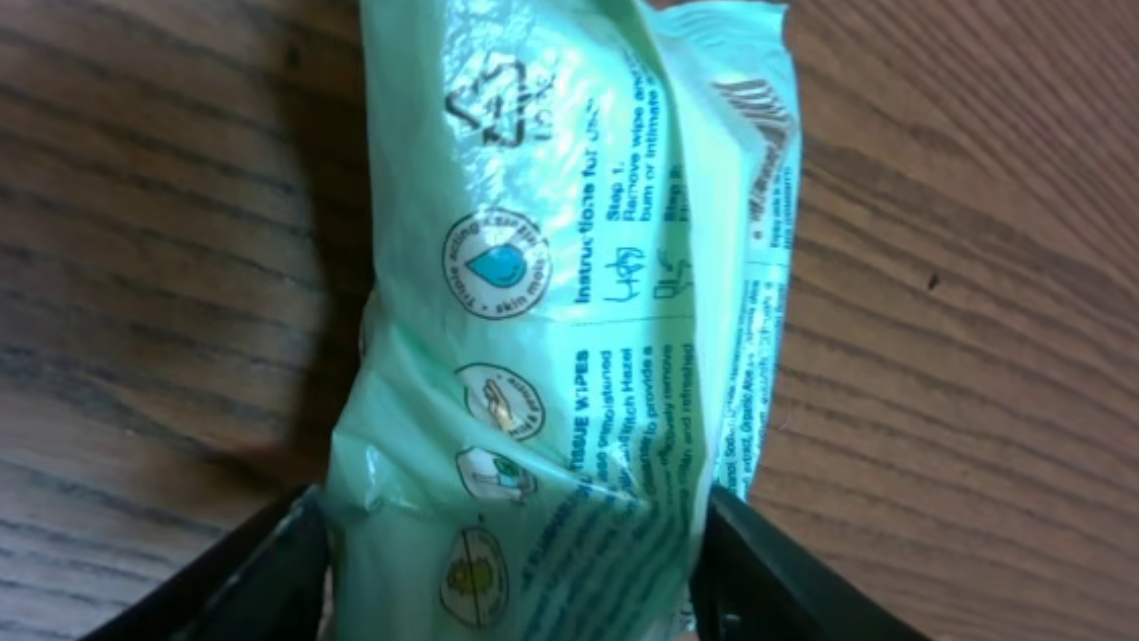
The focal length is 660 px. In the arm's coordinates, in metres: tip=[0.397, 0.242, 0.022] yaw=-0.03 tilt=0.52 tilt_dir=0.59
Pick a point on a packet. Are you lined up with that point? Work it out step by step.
Packet: pixel (584, 116)
Going straight down, the gripper lands at: (503, 520)
Offset right in the picture ≈ 0.004 m
Offset up in the picture ≈ 0.056 m
Picture right, in the arm's axes = (cos(yaw), sin(yaw)) = (cos(-0.03), sin(-0.03)) = (1.000, -0.030)
Picture up, in the arm's axes = (-sin(yaw), cos(yaw)) = (0.030, 1.000)
Move = offset right × picture right + offset up × picture up = 0.004 × (1.000, -0.030) + 0.056 × (0.030, 1.000) = (0.006, 0.056) m
Target = tip + move = (0.397, 0.242) + (0.006, 0.056) = (0.403, 0.298) m
Length of the move = √(0.006² + 0.056²) = 0.056 m
Lined up (within 0.02 m)? 0.056 ≥ 0.02, so no
